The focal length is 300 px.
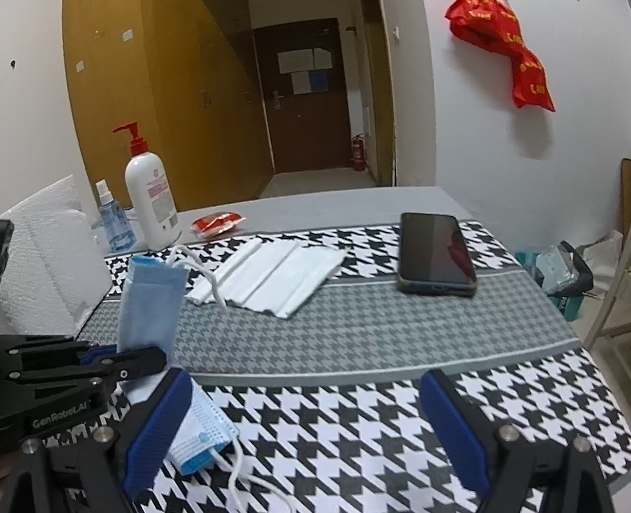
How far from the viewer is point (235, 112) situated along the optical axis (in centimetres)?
240.8

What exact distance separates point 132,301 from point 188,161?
5.442 ft

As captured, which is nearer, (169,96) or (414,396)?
(414,396)

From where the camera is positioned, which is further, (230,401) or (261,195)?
(261,195)

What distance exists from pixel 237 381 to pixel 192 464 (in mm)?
75

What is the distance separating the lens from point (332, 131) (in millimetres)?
3587

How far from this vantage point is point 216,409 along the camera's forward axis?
0.152 metres

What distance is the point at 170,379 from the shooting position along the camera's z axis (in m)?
0.092

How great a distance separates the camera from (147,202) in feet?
1.211

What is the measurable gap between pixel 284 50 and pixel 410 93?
8.363ft

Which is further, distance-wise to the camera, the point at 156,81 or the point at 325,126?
the point at 325,126

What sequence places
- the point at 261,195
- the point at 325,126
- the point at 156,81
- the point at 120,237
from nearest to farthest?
the point at 120,237
the point at 156,81
the point at 261,195
the point at 325,126

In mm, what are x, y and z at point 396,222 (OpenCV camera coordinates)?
(108, -47, 390)

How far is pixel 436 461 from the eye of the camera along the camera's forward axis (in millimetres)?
124

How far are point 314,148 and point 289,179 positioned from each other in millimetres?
546

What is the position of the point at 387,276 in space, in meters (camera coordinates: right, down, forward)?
(0.070, 0.019, 0.283)

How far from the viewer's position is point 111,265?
39.2 cm

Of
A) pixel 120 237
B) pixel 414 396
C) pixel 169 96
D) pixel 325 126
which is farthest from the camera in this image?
pixel 325 126

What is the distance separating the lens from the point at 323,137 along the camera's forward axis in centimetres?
362.0

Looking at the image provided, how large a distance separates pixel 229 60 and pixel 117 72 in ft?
4.633

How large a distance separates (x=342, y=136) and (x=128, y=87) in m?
2.874

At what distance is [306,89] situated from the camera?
3314 millimetres

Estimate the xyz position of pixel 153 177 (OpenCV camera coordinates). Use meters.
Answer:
(-0.228, -0.119, 0.372)
